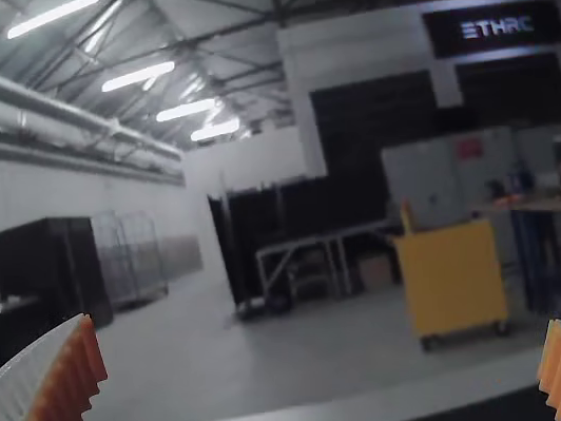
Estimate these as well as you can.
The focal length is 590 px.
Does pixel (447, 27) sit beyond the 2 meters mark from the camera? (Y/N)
Y
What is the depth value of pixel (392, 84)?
~5.92 meters
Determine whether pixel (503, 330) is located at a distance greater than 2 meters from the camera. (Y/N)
Y
